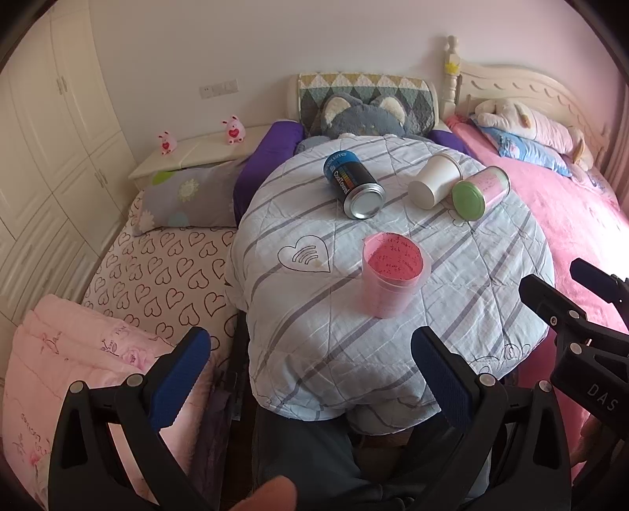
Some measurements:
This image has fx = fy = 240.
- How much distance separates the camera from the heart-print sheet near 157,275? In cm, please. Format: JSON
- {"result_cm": 88}
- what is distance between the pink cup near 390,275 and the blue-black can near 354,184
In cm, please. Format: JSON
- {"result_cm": 15}
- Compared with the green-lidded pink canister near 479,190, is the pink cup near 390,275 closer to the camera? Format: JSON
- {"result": true}
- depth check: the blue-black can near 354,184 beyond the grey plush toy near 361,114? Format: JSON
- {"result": false}
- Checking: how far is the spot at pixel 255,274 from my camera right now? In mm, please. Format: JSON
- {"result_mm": 310}
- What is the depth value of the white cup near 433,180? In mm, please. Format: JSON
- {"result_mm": 327}
